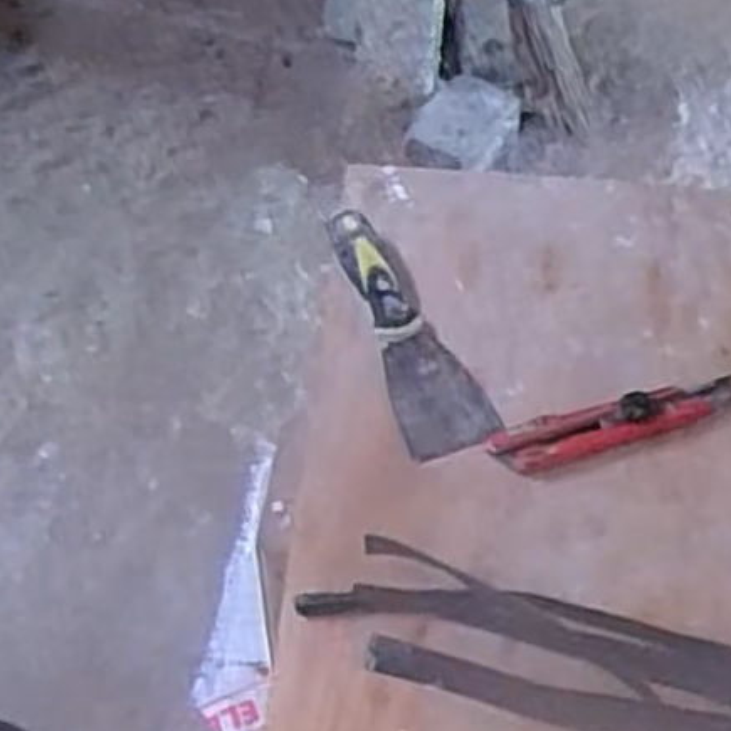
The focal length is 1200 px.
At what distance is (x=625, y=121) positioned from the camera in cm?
213.8

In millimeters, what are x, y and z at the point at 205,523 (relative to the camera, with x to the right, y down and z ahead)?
(-212, 210, 1602)

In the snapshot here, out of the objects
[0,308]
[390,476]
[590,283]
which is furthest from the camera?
[0,308]

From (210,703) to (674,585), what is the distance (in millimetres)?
902

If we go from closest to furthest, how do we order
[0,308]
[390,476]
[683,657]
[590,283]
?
[683,657], [390,476], [590,283], [0,308]

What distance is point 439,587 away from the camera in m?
0.636

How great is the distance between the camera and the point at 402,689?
607mm

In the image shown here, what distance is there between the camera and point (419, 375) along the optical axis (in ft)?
2.370

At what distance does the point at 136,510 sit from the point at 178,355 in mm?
285

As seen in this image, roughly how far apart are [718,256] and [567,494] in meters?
0.228

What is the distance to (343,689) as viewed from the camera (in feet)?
1.990

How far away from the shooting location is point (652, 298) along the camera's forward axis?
0.768m

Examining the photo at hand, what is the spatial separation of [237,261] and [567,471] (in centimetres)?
127.4

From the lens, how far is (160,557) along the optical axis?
5.176 ft

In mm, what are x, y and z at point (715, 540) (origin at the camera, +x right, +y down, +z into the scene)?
(193, 97, 658)

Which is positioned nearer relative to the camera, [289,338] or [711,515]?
[711,515]

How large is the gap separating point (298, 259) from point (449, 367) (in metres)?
1.199

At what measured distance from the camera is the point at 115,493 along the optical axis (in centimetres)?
165.1

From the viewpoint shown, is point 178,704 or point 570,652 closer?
point 570,652

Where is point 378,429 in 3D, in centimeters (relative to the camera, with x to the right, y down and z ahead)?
(0.8, 3.8, 70.5)

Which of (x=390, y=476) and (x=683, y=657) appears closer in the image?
(x=683, y=657)

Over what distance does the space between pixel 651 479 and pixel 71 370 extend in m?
1.242

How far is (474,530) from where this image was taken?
65.9 centimetres
